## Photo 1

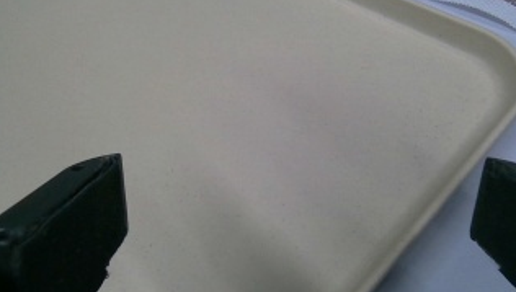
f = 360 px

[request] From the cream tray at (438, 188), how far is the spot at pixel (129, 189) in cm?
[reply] 13.0
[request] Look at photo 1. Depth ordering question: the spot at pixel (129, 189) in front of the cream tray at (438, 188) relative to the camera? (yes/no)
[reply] No
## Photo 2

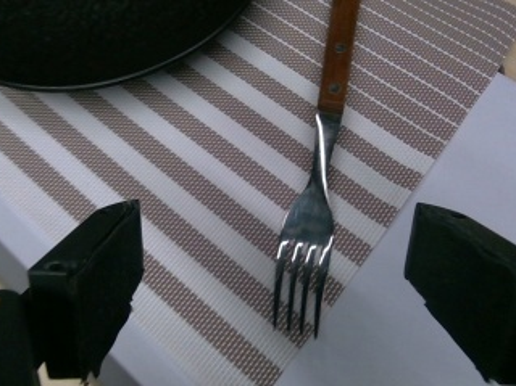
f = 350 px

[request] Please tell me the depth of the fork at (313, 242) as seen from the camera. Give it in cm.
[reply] 16.6
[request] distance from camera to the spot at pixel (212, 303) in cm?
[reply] 15.8
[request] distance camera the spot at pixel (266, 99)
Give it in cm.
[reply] 19.2
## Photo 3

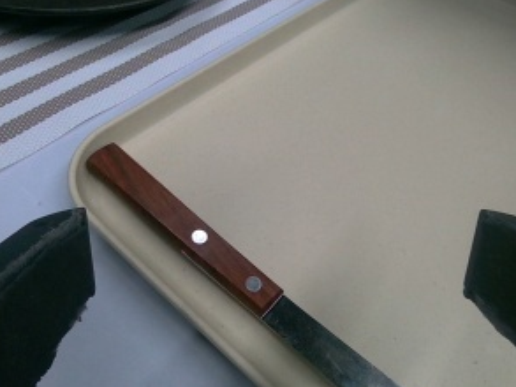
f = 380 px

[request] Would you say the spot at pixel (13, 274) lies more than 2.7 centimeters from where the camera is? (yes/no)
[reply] Yes
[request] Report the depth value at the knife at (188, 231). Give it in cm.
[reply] 14.9
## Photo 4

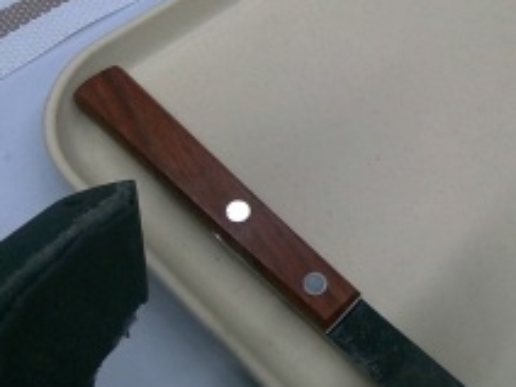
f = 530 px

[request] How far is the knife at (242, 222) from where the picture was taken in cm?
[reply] 14.0
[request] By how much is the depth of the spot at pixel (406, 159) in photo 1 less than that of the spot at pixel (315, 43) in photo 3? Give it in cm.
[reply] 10.9
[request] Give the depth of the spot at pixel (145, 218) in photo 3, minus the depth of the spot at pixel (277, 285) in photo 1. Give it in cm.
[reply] 3.0
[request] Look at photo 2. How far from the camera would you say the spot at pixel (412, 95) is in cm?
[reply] 19.5
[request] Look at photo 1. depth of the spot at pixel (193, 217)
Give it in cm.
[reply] 14.9
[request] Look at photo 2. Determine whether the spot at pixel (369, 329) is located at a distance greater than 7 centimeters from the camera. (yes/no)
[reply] Yes
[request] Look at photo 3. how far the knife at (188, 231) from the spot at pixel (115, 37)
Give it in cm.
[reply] 15.2
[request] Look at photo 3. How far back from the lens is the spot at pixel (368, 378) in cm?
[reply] 13.0
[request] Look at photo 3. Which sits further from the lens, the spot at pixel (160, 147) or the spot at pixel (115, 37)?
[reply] spot at pixel (115, 37)
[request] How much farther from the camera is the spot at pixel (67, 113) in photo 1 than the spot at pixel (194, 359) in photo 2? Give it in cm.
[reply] 4.5
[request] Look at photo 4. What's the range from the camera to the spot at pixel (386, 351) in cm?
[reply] 12.7
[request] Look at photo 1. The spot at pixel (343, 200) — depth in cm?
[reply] 14.1
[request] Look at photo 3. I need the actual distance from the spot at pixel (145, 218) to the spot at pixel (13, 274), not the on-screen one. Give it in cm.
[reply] 10.0
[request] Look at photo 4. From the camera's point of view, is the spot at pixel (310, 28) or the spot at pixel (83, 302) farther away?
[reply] spot at pixel (310, 28)
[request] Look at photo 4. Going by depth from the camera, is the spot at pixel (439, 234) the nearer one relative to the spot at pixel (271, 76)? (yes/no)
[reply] Yes
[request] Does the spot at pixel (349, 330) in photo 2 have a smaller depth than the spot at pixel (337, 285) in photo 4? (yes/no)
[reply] No
